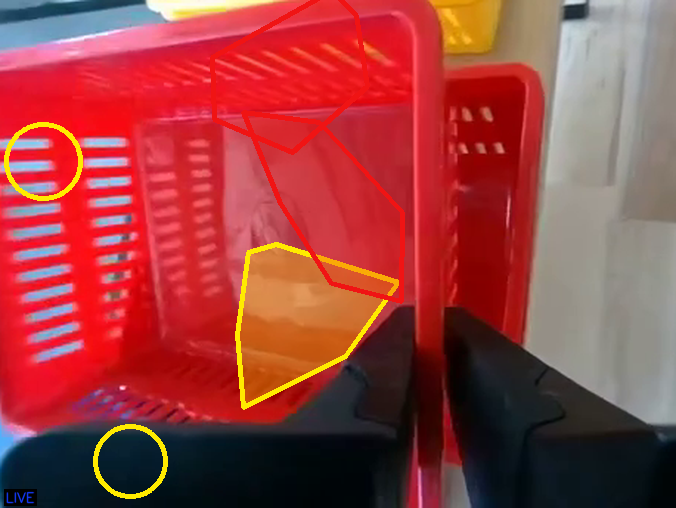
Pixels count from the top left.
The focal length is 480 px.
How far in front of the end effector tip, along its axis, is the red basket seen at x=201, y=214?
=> 102 mm or so.
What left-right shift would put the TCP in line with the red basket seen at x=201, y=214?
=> Should be 94 mm to the left.
